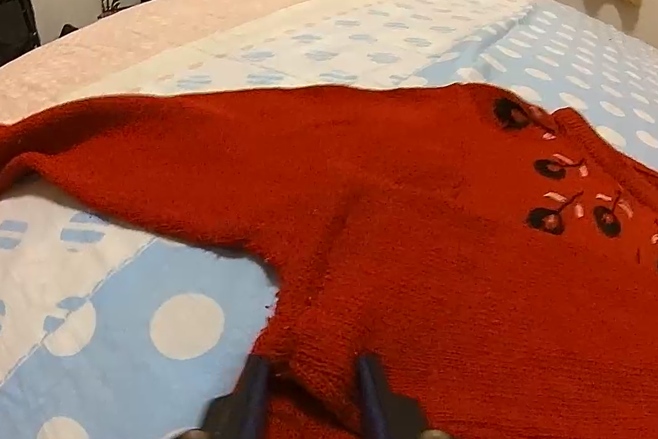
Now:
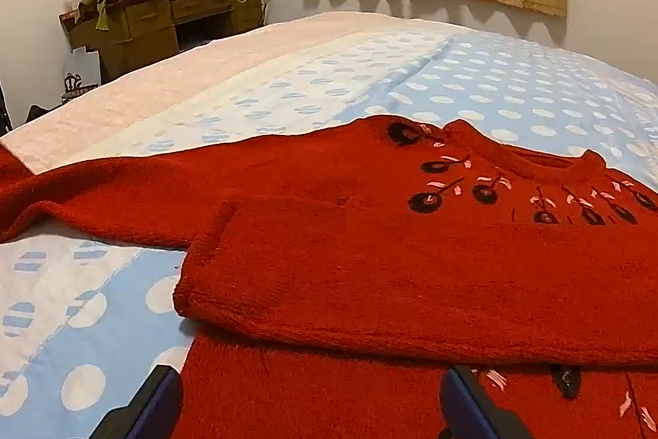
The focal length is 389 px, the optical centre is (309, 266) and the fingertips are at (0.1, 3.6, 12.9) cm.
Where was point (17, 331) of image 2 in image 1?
out of view
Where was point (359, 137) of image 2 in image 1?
[457, 108]
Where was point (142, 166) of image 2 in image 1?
[165, 109]
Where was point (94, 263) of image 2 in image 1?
[86, 251]
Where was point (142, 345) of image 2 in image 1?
[140, 408]
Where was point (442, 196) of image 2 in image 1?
[563, 216]
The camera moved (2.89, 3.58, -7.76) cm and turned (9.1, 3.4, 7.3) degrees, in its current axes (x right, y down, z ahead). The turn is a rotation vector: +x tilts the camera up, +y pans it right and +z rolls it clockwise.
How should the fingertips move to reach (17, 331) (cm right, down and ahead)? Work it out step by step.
Match in image 1: out of view, so can't triangulate
Depth by eye ≈ 19.9 cm
Right of the camera ≈ -19.2 cm
Down from the camera ≈ 4.2 cm
From the fingertips = (right, down, depth) - fingertips = (-19.2, 4.2, 19.9) - (0.1, 3.6, 12.9) = (-19.3, 0.6, 7.0) cm
Would closing now pinch that exact spot? no
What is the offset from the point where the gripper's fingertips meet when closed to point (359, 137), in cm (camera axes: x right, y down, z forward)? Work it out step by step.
Match in image 1: (457, 108)
Lens distortion: too large to triangulate
Depth by eye ≈ 33.1 cm
Right of the camera ≈ 4.5 cm
Down from the camera ≈ -11.6 cm
From the fingertips = (right, down, depth) - fingertips = (4.5, -11.6, 33.1) - (0.1, 3.6, 12.9) = (4.4, -15.2, 20.2) cm
Would closing now pinch that exact spot? no
